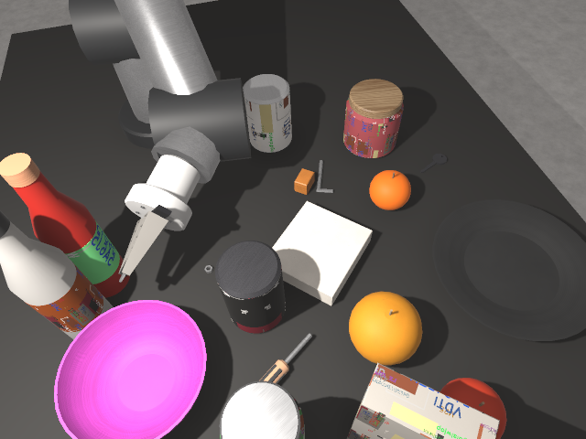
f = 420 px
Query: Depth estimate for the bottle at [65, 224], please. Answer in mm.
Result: About 453mm.
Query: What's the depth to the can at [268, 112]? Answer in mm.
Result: About 647mm.
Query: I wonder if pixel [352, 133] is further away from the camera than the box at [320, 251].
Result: Yes.
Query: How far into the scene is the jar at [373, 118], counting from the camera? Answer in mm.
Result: About 635mm.
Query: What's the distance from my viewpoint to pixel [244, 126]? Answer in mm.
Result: About 525mm.
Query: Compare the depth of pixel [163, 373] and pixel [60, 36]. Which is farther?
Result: Pixel [60, 36].
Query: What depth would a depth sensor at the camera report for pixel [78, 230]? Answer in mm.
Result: About 465mm.
